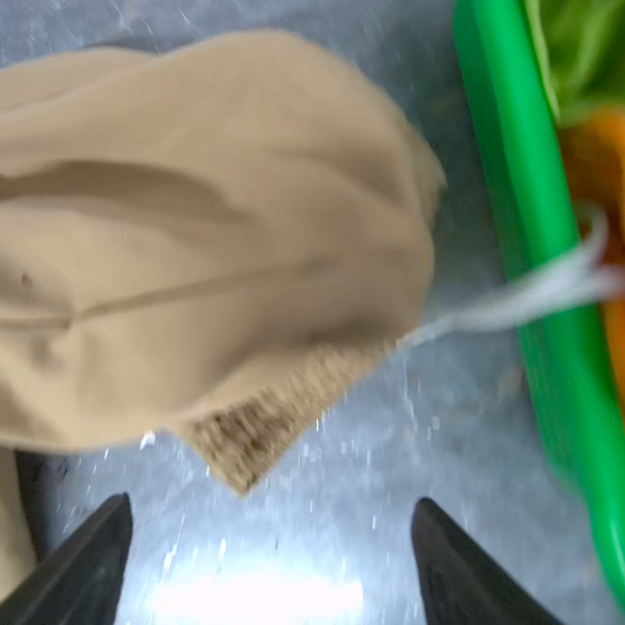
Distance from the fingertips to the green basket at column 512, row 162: fourteen centimetres.
